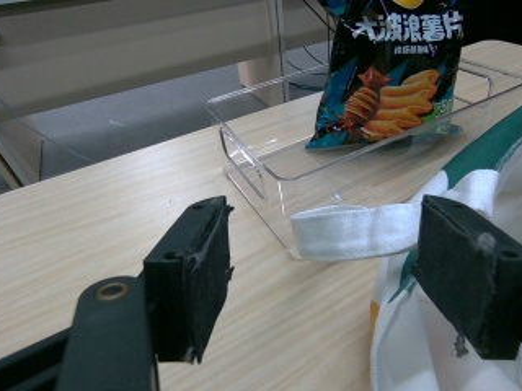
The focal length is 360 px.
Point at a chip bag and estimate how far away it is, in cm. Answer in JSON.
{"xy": [398, 36], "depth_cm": 29.0}
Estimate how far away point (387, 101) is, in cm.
32.3
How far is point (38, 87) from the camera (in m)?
1.241
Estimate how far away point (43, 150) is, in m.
1.708
